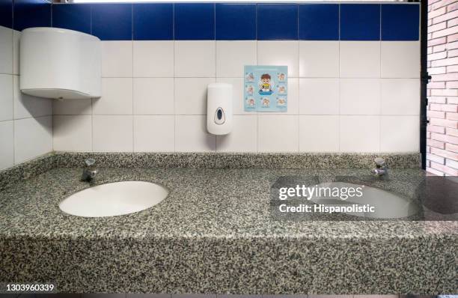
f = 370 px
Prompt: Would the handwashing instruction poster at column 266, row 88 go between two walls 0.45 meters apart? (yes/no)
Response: yes

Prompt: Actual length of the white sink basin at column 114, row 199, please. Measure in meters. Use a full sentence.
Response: Along its longest axis, the white sink basin at column 114, row 199 measures 0.45 meters.

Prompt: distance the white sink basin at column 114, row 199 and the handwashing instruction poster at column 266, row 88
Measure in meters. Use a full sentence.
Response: The handwashing instruction poster at column 266, row 88 lies at a distance from the white sink basin at column 114, row 199 of about 0.85 meters.

